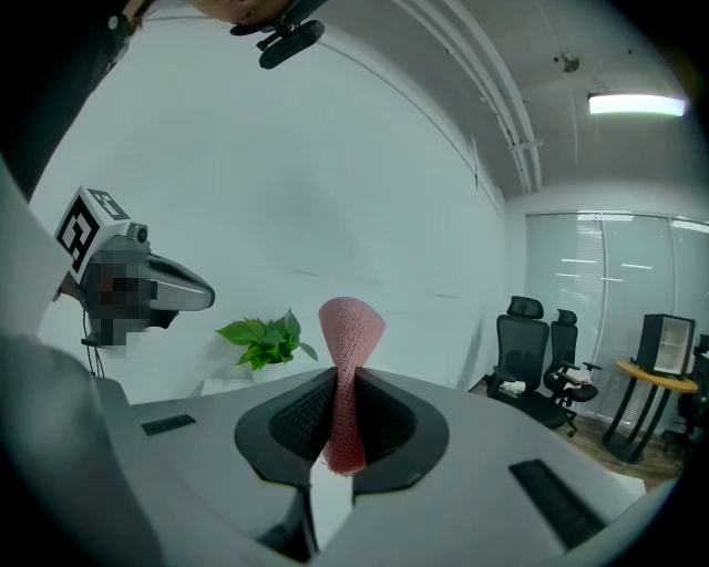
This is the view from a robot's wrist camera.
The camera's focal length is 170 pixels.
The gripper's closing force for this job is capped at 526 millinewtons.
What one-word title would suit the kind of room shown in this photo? Office
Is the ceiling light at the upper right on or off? Switched on
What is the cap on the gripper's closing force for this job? The closing force is capped at 526 millinewtons.
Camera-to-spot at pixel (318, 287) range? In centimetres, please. 49.6 cm
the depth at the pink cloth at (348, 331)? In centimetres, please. 10.9 cm
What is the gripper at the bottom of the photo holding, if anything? It is holding a piece of pink, textured cloth.
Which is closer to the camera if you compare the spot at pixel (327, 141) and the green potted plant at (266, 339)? The green potted plant at (266, 339)
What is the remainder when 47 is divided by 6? The remainder is 5.
